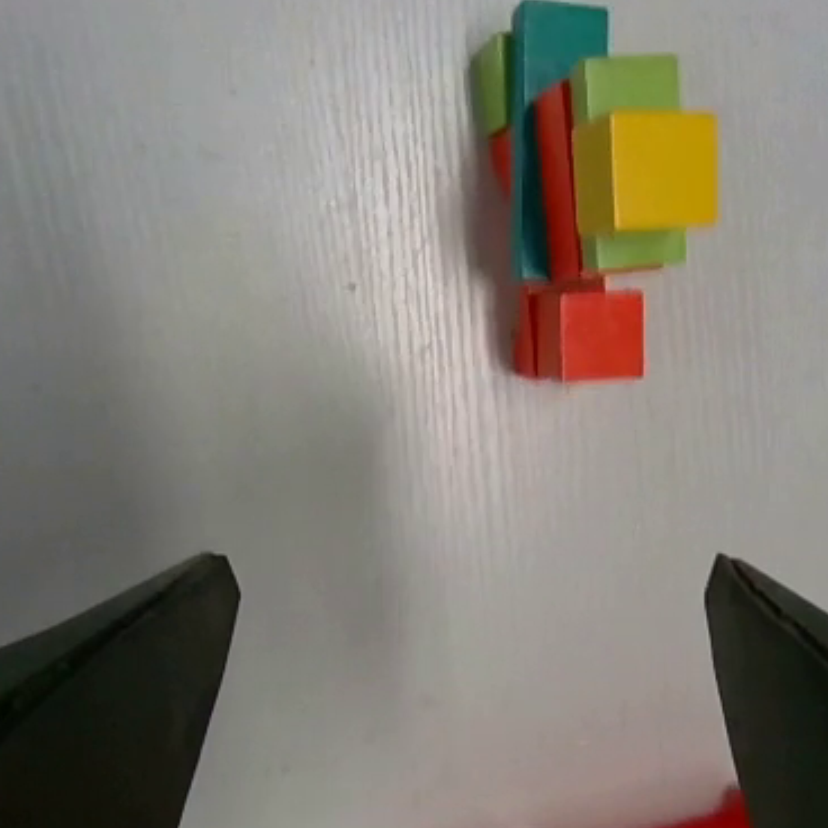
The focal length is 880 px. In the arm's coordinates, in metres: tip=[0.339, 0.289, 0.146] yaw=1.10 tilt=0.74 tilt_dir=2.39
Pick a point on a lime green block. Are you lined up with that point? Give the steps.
Lime green block: pixel (489, 66)
Spot straight below the gripper: (380, 452)
Offset right in the image ≈ 0.033 m
Offset up in the image ≈ 0.116 m
Image right, in the arm's axes = (cos(yaw), sin(yaw)) = (cos(1.10), sin(1.10)) = (0.454, 0.891)
Image up, in the arm's axes = (-sin(yaw), cos(yaw)) = (-0.891, 0.454)
Move = offset right · image right + offset up · image up = 0.033 · (0.454, 0.891) + 0.116 · (-0.891, 0.454) = (-0.088, 0.082) m
New position = tip + move = (0.339, 0.289) + (-0.088, 0.082) = (0.251, 0.371) m
Distance to move = √((-0.088)² + 0.082²) = 0.120 m
Lined up (within 0.02 m)? 0.120 ≥ 0.02, so no
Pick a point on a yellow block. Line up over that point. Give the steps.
Yellow block: pixel (644, 163)
Spot straight below the gripper: (380, 452)
Offset right in the image ≈ 0.047 m
Offset up in the image ≈ 0.075 m
Image right, in the arm's axes = (cos(yaw), sin(yaw)) = (cos(1.10), sin(1.10)) = (0.454, 0.891)
Image up, in the arm's axes = (-sin(yaw), cos(yaw)) = (-0.891, 0.454)
Move = offset right · image right + offset up · image up = 0.047 · (0.454, 0.891) + 0.075 · (-0.891, 0.454) = (-0.045, 0.076) m
New position = tip + move = (0.339, 0.289) + (-0.045, 0.076) = (0.294, 0.365) m
Distance to move = √((-0.045)² + 0.076²) = 0.088 m
Lined up to begin with (within 0.02 m)? 0.088 ≥ 0.02, so no
